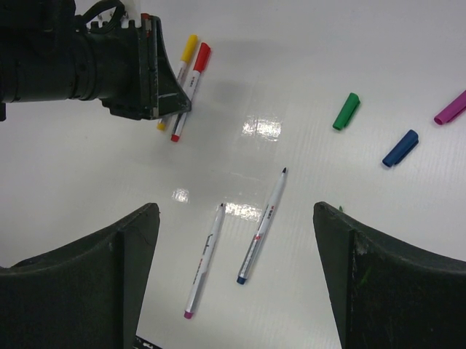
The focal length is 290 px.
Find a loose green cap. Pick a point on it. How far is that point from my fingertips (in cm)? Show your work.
Where the fingertips would meet: pixel (235, 208), depth ≈ 15.0 cm
Loose green cap: pixel (346, 111), depth ≈ 30.7 cm
Ahead = object depth − fingertip depth = 30.7 − 15.0 = 15.7 cm
Right of the fingertips ≈ 11.9 cm
Down from the fingertips ≈ -8.8 cm
Distance = √(ahead² + right² + down²) = √(15.7² + 11.9² + (-8.8)²) = 21.6 cm
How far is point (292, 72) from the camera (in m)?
0.35
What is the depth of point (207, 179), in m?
0.35
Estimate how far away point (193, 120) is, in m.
0.37
